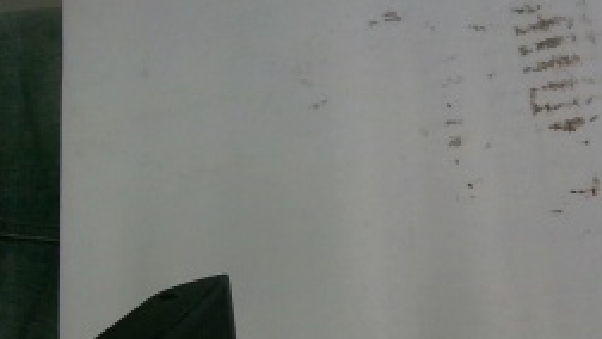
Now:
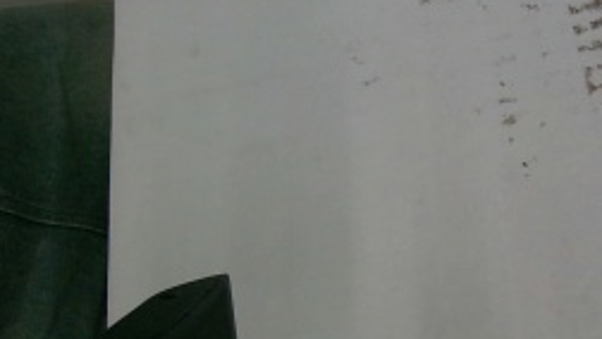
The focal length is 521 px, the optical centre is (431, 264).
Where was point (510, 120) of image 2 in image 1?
[456, 142]
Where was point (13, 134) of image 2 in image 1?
out of view
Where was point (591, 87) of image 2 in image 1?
[535, 108]
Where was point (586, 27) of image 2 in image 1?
[531, 48]
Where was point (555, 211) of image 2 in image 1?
[499, 231]
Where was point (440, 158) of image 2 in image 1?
[388, 181]
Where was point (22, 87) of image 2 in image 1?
out of view
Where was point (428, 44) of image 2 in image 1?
[377, 66]
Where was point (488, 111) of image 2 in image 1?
[435, 133]
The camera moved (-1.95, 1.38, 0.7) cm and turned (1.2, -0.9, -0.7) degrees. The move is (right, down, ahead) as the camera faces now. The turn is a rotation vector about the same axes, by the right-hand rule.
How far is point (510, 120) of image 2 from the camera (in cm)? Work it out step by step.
Same point in image 1: (456, 142)
Lens distortion: small
Without the rotation = (456, 142) rotated by (-1.2, 0.9, 0.7) degrees = (465, 154)
Disparity in x = 465 - 510 = -45 px
Pixels from centre = 465 - 431 = 34 px
Depth = (focal length * move right - pixels from centre * move ahead) / disparity = (521 * (-1.95) - 34 * 0.7) / (-45) = (-1015.95 - 23.8) / (-45) = -1039.75 / (-45) = 23.1 cm
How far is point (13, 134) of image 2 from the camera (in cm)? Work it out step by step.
Same point in image 1: out of view, so can't triangulate
Depth by eye ~ 37.5 cm
